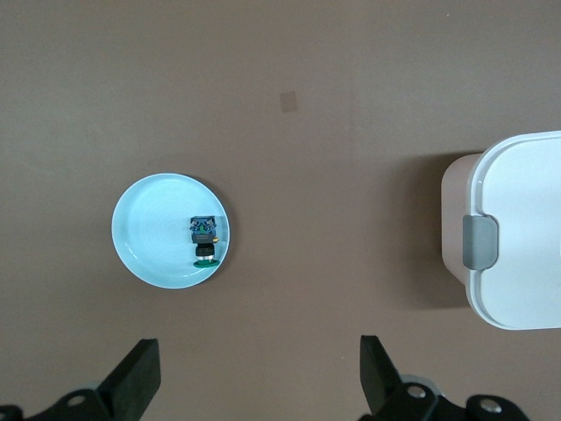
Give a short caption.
Toy figure on a plate near a lidded container
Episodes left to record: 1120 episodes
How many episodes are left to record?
There are 1120 episodes left to record.
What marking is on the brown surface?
There is a small, slightly darker square patch on it.
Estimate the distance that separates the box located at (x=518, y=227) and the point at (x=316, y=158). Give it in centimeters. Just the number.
28.0
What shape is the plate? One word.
Round
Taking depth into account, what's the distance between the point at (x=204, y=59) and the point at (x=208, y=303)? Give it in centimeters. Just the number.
38.6
